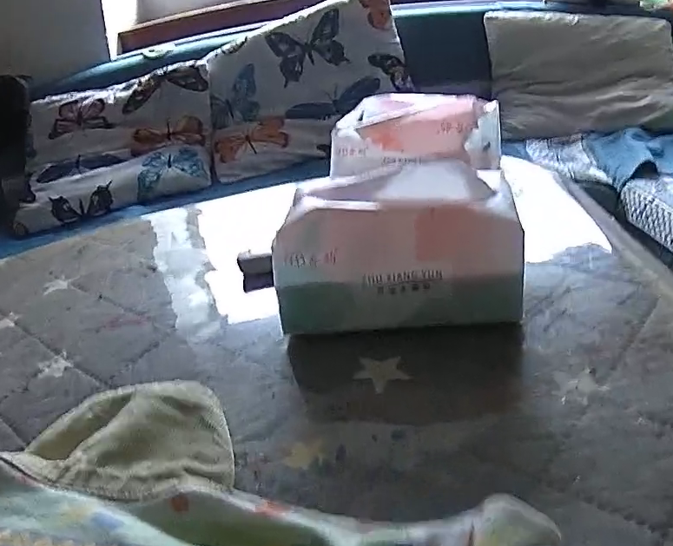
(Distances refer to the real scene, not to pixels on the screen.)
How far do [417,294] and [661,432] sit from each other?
0.126 metres

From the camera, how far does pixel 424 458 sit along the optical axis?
23.1 cm

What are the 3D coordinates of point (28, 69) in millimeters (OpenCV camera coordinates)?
(-1033, -706, 1886)

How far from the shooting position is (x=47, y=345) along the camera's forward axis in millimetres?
368

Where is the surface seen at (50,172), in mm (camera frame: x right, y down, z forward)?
(-822, -316, 1709)

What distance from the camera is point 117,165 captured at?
1697mm

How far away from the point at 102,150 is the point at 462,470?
1.748 m

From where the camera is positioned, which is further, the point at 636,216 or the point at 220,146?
the point at 220,146

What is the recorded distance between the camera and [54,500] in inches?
8.37

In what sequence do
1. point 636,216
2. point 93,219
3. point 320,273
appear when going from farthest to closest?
point 93,219
point 636,216
point 320,273

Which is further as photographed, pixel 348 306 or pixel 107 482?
pixel 348 306

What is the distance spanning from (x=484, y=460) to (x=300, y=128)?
1.592 metres

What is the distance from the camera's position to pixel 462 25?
180.8 cm

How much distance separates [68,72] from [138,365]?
1.915 m

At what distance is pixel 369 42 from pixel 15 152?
1.076 metres

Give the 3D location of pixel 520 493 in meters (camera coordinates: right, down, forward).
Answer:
(0.063, 0.076, 0.206)

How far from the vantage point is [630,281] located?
0.324 metres

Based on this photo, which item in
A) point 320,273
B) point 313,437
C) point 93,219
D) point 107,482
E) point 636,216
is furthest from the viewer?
point 93,219

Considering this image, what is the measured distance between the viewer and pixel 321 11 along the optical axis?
68.08 inches

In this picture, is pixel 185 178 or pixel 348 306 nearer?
pixel 348 306

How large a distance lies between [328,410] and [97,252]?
299 mm

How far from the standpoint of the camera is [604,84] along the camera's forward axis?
1713mm

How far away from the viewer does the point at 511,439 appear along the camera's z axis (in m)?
0.232
